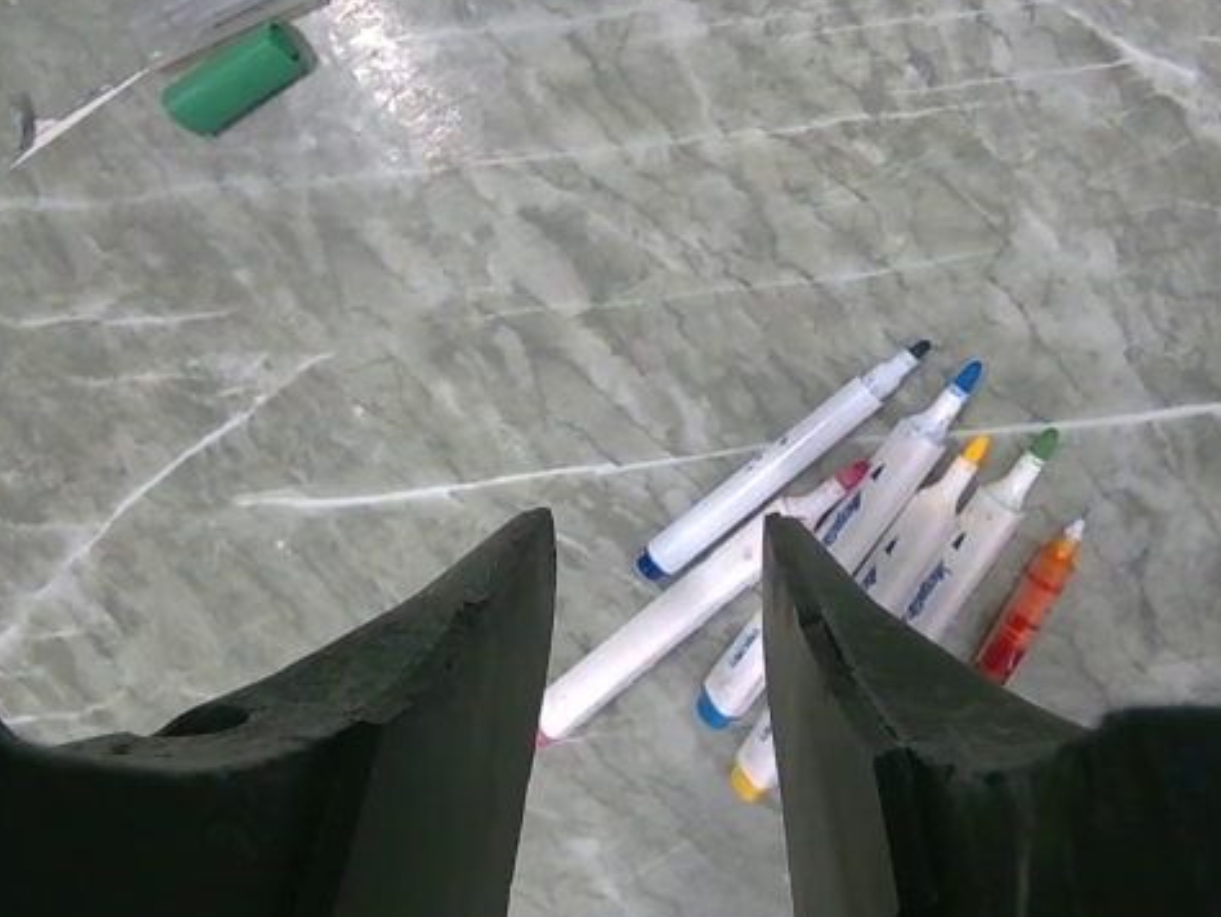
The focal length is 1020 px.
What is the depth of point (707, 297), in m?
0.236
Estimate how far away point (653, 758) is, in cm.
27.2
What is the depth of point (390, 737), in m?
0.075
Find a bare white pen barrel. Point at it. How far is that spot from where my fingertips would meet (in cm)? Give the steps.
Where the fingertips would meet: pixel (652, 537), depth ~ 14.9 cm
Bare white pen barrel: pixel (712, 519), depth ~ 24.3 cm
Forward = object depth - fingertip depth = 24.3 - 14.9 = 9.4 cm
Right of the fingertips ~ 1.1 cm
Down from the fingertips ~ 0.7 cm
Distance = sqrt(forward**2 + right**2 + down**2) = sqrt(9.4**2 + 1.1**2 + 0.7**2) = 9.5 cm
